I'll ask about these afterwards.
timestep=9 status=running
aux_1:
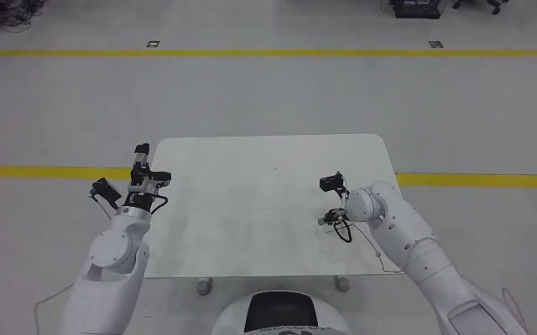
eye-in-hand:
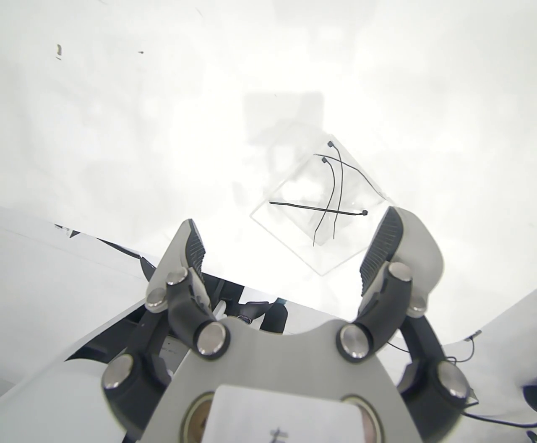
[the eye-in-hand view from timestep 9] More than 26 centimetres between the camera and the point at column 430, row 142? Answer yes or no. no
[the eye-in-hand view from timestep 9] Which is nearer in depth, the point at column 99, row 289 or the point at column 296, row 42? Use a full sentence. Checking the point at column 99, row 289 against the point at column 296, row 42, the one with less depth is the point at column 296, row 42.
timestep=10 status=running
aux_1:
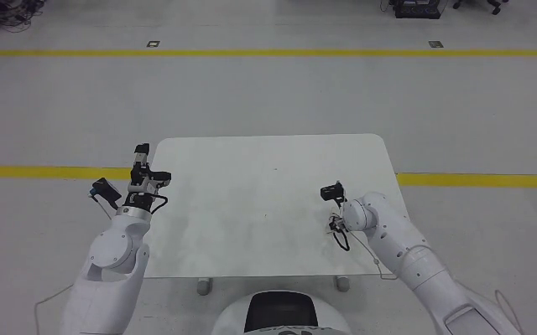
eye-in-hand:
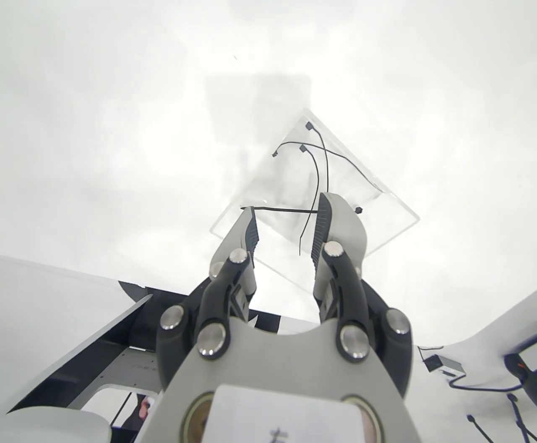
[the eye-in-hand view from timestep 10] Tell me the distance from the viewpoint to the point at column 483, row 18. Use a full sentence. The distance between the lens and the point at column 483, row 18 is 9.8 centimetres.
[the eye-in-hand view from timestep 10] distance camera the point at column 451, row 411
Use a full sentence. The depth of the point at column 451, row 411 is 194.4 centimetres.
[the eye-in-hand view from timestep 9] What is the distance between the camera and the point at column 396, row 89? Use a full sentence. The point at column 396, row 89 is at a depth of 14.2 centimetres.
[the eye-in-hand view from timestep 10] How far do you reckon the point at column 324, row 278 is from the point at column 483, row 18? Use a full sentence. Measured point to point, the point at column 324, row 278 and the point at column 483, row 18 are 16.0 centimetres apart.
